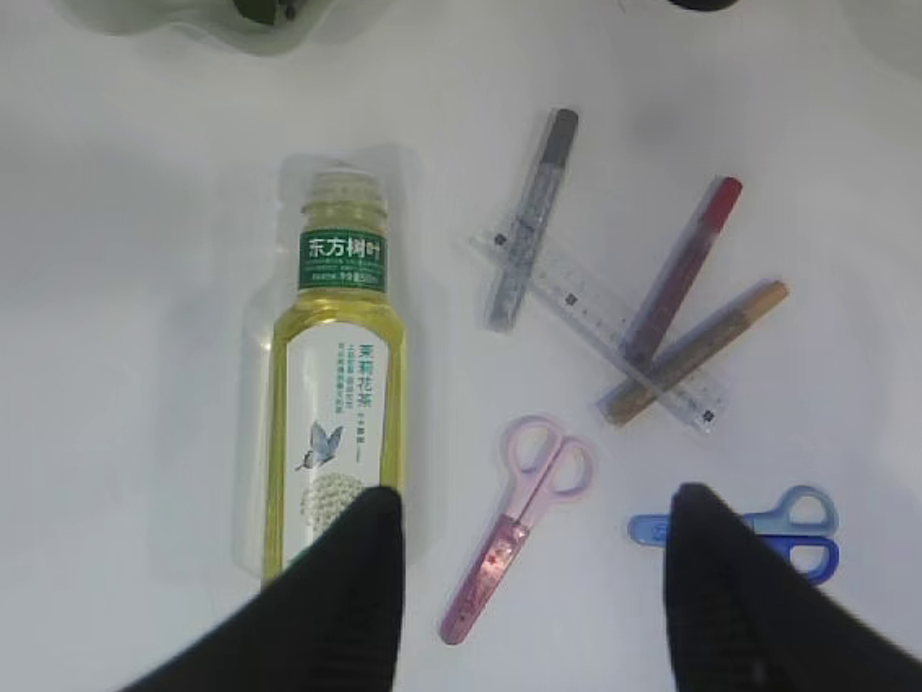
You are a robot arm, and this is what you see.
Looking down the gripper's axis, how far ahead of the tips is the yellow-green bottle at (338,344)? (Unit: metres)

0.228 metres.

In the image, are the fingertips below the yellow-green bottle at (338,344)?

Yes.

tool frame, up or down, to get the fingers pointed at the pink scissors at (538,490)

Down.

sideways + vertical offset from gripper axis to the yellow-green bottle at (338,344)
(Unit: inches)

Left by 3.4 inches / down by 2.2 inches.

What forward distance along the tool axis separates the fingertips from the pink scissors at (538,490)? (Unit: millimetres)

268 millimetres.

